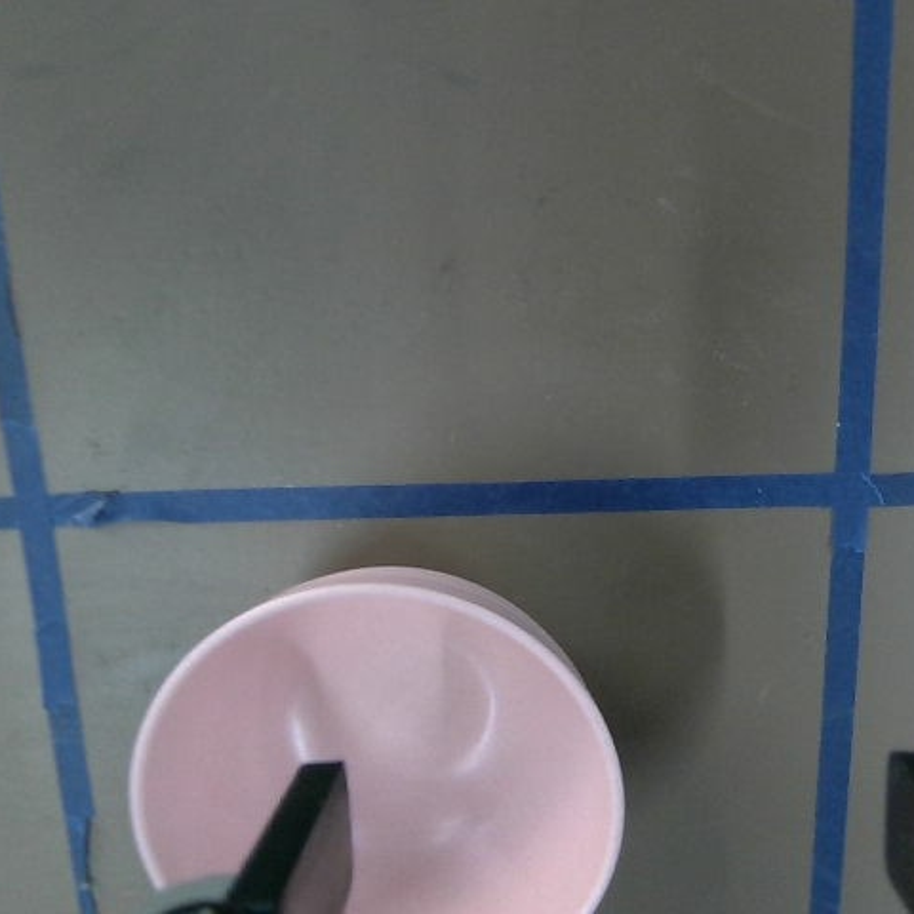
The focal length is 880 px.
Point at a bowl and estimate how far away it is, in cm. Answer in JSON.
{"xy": [383, 760], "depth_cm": 27.0}
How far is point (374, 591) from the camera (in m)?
0.21
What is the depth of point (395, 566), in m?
0.26
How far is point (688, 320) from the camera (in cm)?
24.1
